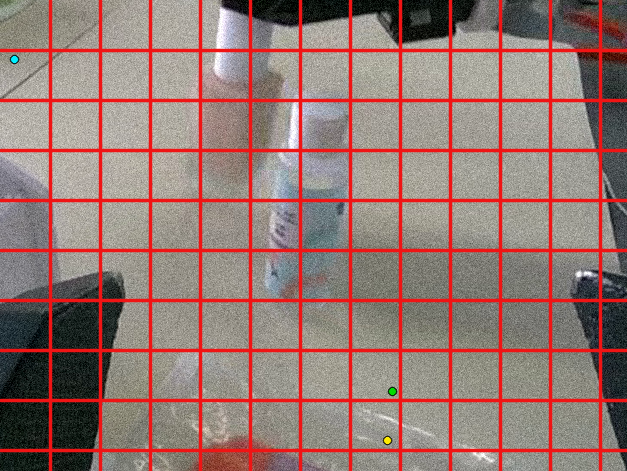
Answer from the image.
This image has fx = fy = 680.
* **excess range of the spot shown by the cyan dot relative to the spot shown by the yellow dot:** 8 inches
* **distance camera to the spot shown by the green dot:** 11 inches
